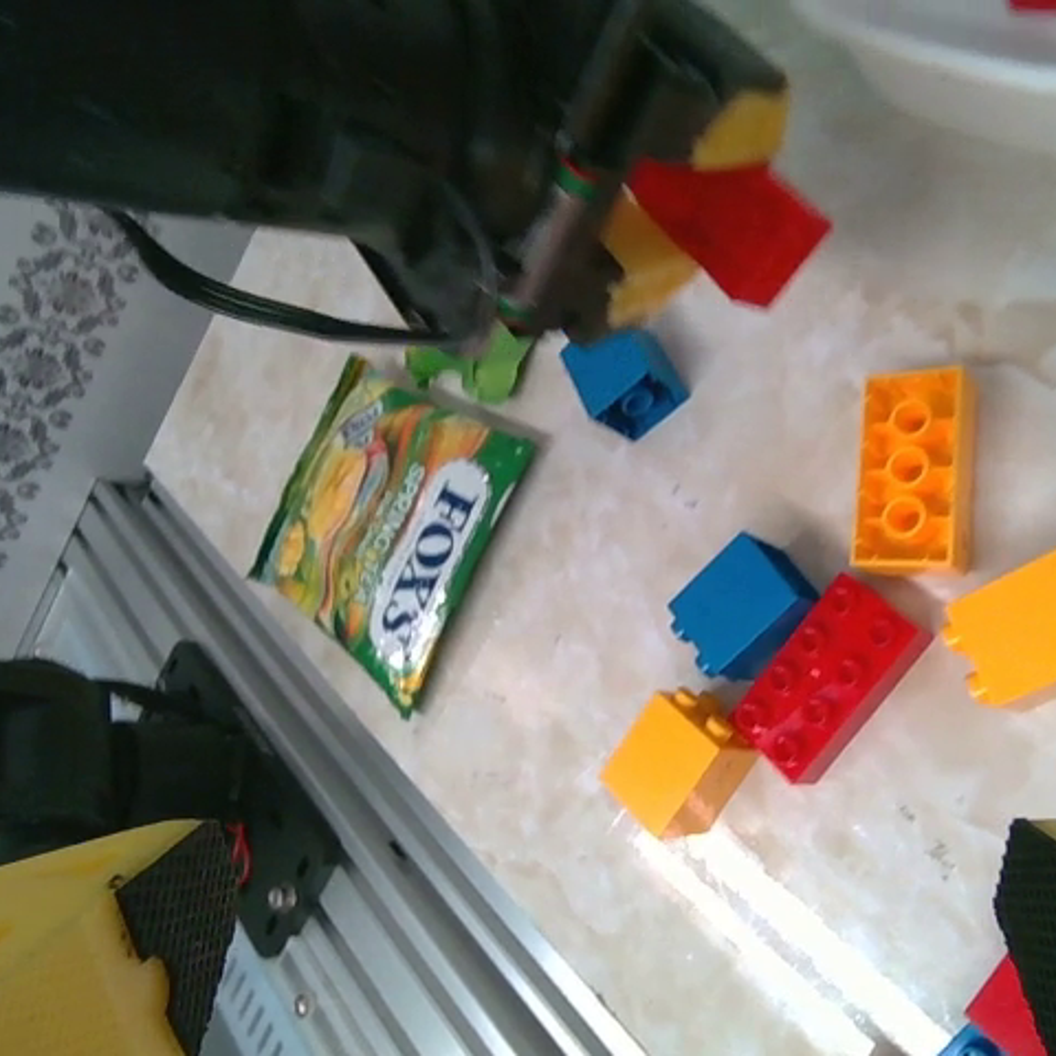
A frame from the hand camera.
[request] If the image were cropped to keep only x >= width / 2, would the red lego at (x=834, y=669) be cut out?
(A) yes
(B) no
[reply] (B)
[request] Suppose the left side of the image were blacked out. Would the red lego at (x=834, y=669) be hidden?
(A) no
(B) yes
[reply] (A)
